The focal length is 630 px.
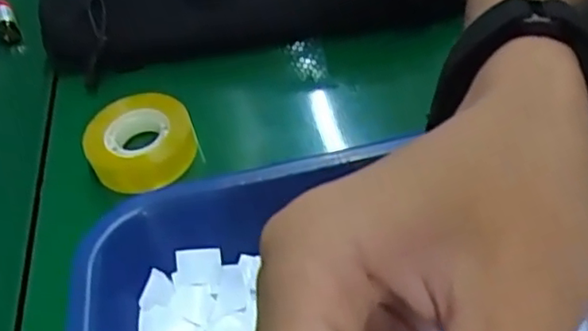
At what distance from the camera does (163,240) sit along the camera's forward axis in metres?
0.28

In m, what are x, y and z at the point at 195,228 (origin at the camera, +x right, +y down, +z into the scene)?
(-0.045, 0.029, 0.285)

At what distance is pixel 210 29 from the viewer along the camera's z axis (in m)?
0.40

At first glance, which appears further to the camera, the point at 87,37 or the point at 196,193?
the point at 87,37

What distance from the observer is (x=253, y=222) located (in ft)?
0.94

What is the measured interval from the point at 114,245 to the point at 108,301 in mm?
26

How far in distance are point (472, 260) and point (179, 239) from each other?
18.1 centimetres

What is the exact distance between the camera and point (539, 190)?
0.448 feet

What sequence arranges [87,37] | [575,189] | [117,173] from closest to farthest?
[575,189], [117,173], [87,37]

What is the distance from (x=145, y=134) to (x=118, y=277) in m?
0.11

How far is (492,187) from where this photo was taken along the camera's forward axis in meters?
0.13

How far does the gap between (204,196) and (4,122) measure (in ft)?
0.78

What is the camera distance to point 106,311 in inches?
10.08

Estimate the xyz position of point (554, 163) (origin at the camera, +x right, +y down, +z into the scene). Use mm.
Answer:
(60, 0, 144)

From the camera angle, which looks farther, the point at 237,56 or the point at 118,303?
the point at 237,56

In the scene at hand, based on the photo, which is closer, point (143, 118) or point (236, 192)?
point (236, 192)

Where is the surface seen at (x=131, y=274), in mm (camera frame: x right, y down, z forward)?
(-71, 48, 275)

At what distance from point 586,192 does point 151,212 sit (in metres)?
0.19

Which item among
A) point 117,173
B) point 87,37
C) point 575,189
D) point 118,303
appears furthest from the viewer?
point 87,37

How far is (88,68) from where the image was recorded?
40.4cm

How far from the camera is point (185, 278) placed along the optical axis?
28.2cm

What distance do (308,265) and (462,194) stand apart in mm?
36

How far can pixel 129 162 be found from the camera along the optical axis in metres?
0.33
